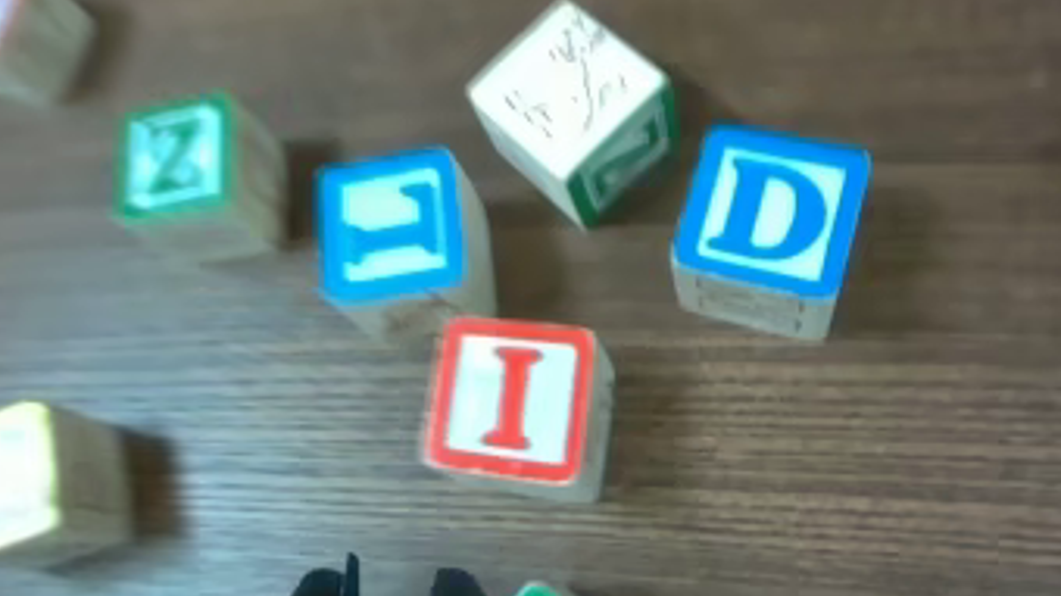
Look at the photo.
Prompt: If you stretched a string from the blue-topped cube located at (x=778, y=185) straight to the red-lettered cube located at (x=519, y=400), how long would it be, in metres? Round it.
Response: 0.06m

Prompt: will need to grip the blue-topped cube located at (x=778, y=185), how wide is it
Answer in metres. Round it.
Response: 0.03m

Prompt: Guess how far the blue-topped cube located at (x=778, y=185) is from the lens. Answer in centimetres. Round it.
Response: 19cm

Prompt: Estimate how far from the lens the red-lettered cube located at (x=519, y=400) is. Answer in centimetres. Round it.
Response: 19cm

